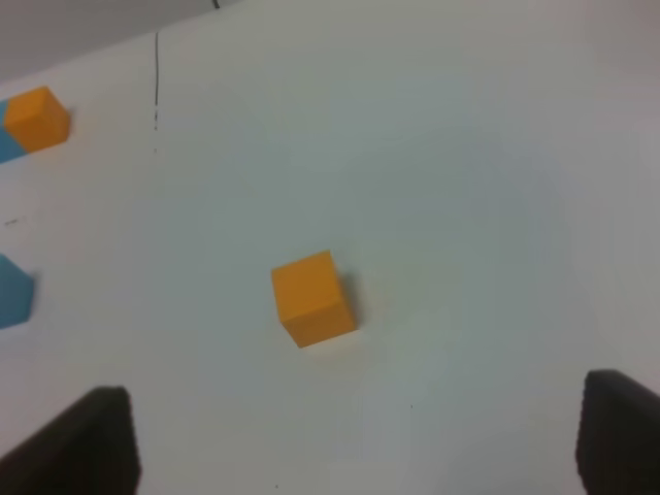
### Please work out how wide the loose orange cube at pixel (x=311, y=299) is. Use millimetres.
42

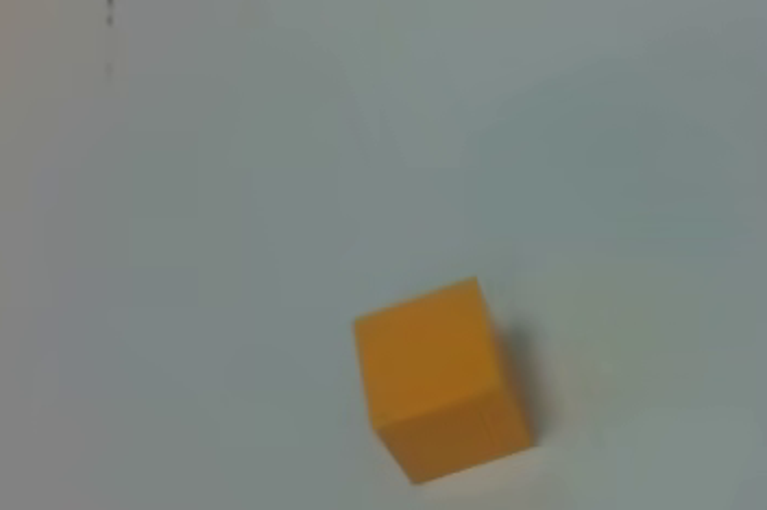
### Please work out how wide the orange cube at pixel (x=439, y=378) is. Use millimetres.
41

